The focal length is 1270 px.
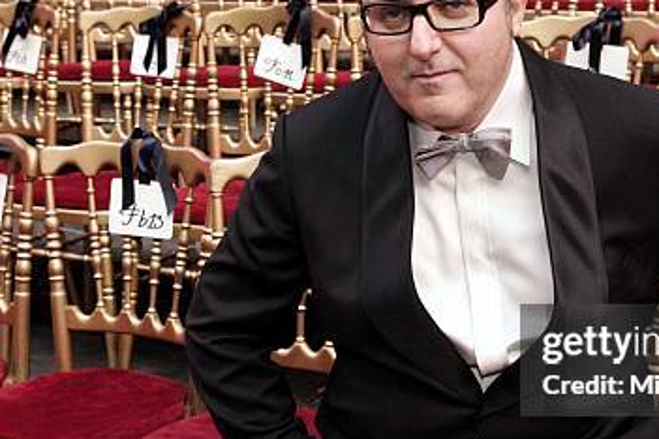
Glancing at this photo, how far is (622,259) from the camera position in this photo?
1.47m

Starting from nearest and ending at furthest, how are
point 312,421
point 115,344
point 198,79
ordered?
point 312,421
point 115,344
point 198,79

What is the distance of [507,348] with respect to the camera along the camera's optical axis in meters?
1.46

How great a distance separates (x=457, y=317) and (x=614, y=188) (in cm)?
24

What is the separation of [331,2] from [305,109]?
10.1ft

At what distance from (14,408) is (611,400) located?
1162mm

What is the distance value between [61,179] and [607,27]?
1.42 meters

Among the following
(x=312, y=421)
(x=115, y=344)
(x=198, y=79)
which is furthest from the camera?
(x=198, y=79)

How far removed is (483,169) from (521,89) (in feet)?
0.40

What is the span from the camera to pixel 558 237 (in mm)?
1428

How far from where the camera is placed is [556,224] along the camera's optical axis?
4.69 ft

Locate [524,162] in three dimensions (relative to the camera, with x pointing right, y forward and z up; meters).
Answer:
(0.23, 1.47, 0.07)

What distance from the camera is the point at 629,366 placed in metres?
1.43

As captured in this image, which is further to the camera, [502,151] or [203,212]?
[203,212]

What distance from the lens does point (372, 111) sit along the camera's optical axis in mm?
1526

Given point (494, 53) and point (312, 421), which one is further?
point (312, 421)

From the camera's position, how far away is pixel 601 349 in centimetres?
144

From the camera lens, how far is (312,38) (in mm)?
3221

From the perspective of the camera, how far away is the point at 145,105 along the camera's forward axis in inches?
167

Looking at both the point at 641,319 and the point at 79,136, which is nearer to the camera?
the point at 641,319

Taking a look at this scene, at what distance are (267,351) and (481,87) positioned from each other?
0.44 m

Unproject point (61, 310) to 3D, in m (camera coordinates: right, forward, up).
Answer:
(-0.49, 2.38, -0.17)

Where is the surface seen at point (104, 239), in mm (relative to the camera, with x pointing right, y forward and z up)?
(-412, 2358, -36)
